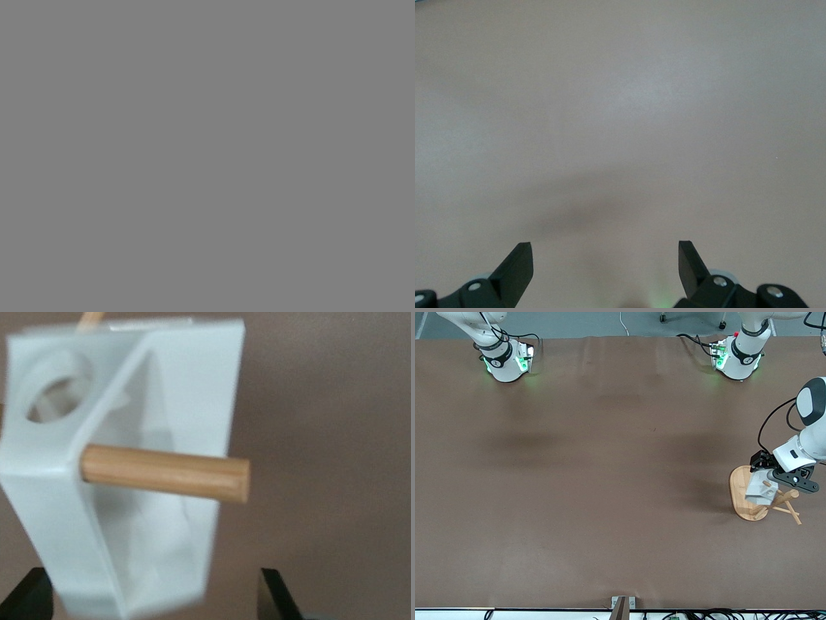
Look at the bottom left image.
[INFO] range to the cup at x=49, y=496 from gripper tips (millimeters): 93
